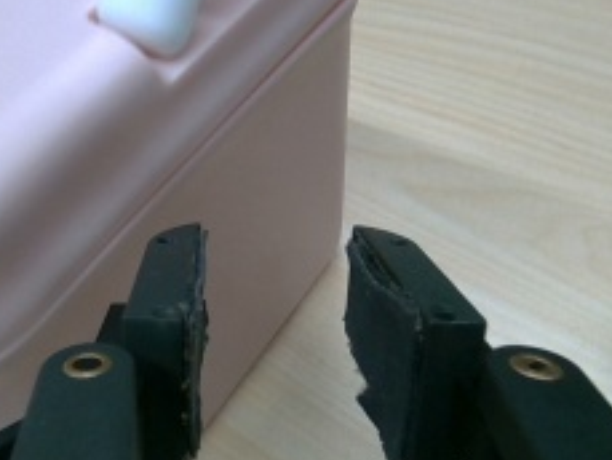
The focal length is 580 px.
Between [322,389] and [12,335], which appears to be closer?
[12,335]

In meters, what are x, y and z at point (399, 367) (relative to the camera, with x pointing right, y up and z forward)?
(0.012, -0.018, 0.079)

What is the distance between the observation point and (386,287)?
85 mm

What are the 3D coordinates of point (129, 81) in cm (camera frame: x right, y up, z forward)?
(-3.3, 2.7, 10.4)

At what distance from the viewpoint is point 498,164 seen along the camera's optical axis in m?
0.28

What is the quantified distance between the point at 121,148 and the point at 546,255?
0.653 feet

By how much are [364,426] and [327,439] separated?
0.01 metres

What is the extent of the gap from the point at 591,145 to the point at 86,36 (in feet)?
0.82

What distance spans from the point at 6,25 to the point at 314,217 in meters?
0.12

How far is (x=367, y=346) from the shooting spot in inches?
3.55

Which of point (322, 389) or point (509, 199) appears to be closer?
point (322, 389)

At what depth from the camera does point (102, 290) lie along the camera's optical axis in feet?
0.34

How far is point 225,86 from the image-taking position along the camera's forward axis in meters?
0.12

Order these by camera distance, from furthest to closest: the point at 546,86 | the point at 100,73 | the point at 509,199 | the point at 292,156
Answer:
the point at 546,86
the point at 509,199
the point at 292,156
the point at 100,73

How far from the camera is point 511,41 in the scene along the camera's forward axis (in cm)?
33.5

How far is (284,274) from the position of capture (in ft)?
0.68

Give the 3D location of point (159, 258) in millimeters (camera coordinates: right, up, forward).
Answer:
(-25, -5, 95)

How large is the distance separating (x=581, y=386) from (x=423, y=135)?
0.24 meters

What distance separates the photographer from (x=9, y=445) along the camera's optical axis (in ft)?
0.21

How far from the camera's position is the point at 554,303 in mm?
240

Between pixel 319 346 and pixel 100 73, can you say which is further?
pixel 319 346

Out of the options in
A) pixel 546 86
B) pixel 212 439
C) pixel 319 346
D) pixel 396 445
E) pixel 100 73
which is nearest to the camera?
pixel 396 445

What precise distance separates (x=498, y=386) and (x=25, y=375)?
8.1 centimetres
